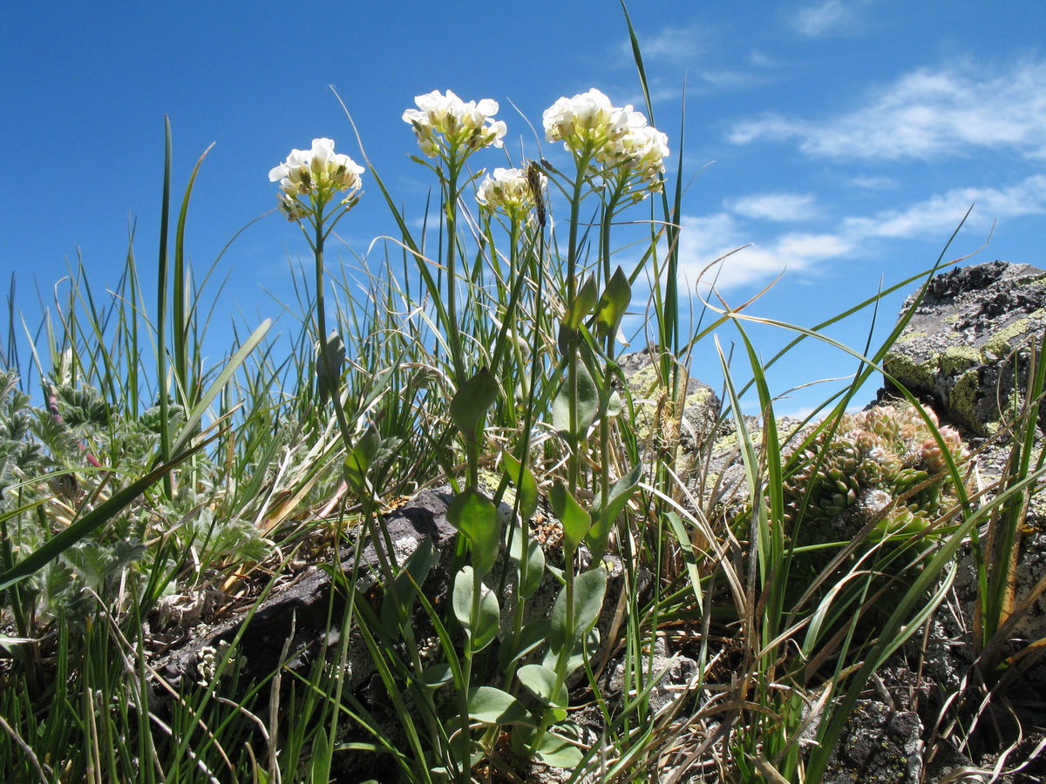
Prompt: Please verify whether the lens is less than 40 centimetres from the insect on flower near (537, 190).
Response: yes

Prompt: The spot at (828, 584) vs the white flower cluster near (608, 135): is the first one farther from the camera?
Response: yes

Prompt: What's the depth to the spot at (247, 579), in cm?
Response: 22.9 centimetres

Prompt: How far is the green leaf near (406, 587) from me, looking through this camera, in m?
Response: 0.180 metres

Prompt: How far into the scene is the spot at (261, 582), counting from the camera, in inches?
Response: 9.1 inches

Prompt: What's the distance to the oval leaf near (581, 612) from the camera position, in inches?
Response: 7.2 inches

